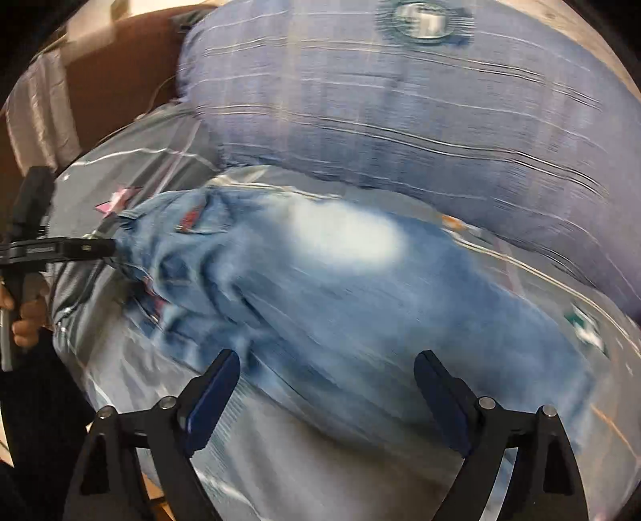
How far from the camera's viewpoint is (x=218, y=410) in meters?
0.077

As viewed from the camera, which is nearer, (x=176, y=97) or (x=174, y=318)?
(x=174, y=318)

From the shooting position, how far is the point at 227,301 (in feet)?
0.597

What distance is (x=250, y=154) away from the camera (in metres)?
0.429

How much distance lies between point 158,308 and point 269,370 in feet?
0.411

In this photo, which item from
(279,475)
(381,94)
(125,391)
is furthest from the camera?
(381,94)

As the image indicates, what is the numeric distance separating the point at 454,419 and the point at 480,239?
0.925 ft

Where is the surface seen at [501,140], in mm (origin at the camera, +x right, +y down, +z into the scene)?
(246, -193, 232)

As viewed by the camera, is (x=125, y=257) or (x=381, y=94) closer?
(x=125, y=257)

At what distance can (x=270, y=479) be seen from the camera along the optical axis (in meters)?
0.116

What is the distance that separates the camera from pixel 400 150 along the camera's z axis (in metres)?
0.312

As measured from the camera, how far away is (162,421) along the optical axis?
0.055m

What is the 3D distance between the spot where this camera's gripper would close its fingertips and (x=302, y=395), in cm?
4.8

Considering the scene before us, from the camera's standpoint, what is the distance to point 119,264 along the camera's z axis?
0.202 metres

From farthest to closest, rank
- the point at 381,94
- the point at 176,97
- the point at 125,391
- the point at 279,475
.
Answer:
the point at 176,97 → the point at 381,94 → the point at 125,391 → the point at 279,475

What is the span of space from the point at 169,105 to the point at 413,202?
58.9 centimetres

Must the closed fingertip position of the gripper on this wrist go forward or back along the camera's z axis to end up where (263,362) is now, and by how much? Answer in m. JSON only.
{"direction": "forward", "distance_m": 0.036}

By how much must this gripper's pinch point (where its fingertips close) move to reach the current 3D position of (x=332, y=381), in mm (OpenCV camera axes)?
(5, 31, 25)

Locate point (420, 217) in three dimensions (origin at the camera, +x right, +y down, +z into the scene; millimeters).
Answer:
(124, -81, 295)

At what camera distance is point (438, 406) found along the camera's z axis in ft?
0.251

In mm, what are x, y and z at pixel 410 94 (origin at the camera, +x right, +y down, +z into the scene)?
(123, -264, 259)

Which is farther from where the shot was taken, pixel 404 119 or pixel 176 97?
pixel 176 97

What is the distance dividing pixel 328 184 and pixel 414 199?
0.130 m

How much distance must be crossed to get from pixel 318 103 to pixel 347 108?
0.164 feet

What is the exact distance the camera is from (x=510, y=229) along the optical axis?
295 mm

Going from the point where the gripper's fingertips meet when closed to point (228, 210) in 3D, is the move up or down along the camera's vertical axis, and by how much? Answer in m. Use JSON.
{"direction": "up", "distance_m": 0.103}

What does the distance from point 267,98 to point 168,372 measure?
1.442 feet
